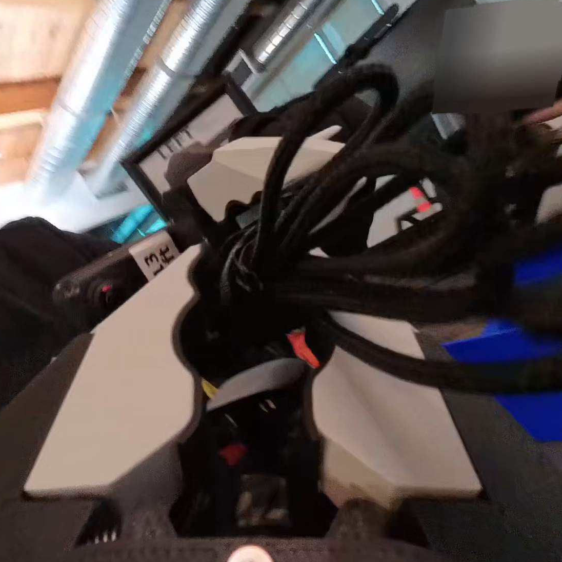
<question>Kindly provide the distance between the surface at (304, 454) and the surface at (362, 397). (in cm) Use a full sentence.</question>
<answer>In the real scene, the surface at (304, 454) and the surface at (362, 397) are separated by 58.3 cm, point to point.</answer>
<question>Let me know the depth of the surface at (419, 470). (in cm) Use a full sentence.</question>
<answer>Measured from the camera, the surface at (419, 470) is 6.6 cm away.</answer>
<question>What's the depth to the surface at (304, 454)? (in cm) Use a full sentence.</question>
<answer>The distance from the camera to the surface at (304, 454) is 61.0 cm.</answer>
